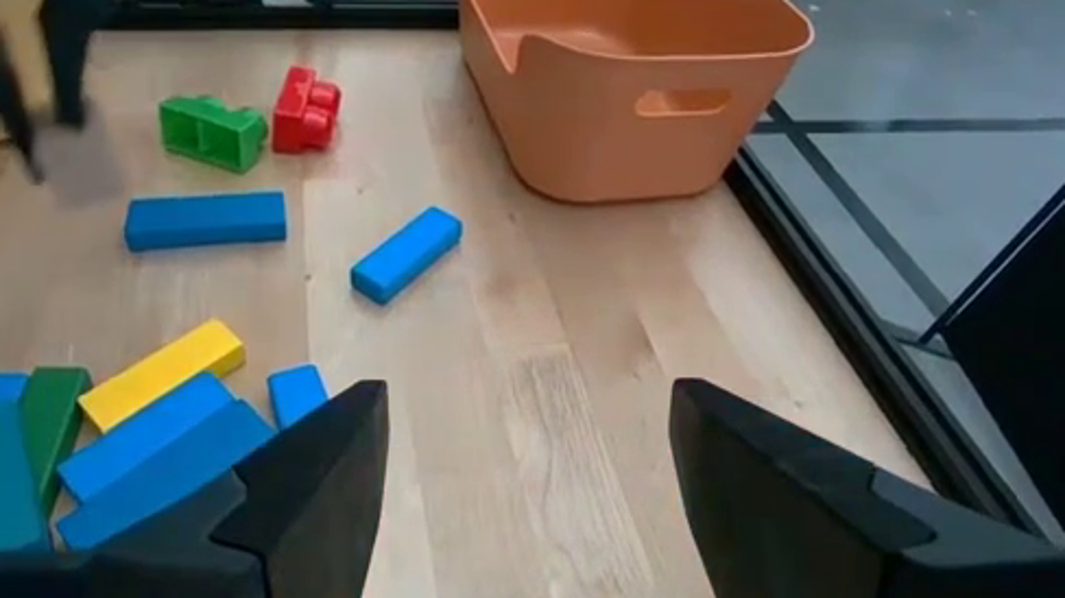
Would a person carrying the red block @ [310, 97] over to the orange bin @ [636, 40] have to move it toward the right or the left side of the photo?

right

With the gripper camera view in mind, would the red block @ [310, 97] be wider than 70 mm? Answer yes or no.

no

